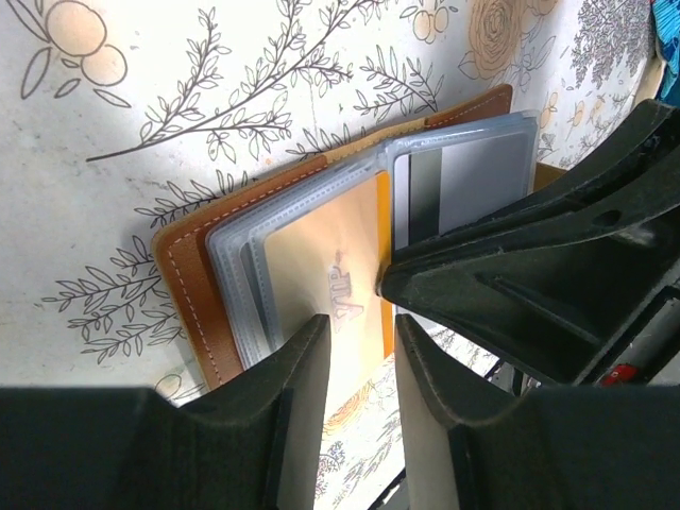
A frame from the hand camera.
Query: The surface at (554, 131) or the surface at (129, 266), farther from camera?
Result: surface at (554, 131)
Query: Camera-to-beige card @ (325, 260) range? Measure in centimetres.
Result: 14.5
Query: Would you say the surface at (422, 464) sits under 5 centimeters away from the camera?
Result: No.
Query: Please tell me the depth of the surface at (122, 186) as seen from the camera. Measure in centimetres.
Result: 10.7
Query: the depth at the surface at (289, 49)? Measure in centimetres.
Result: 12.3
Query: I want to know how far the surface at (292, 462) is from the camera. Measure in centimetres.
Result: 7.6
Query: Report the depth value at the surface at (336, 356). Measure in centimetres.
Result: 16.8
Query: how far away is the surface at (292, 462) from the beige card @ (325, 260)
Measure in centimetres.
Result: 7.7
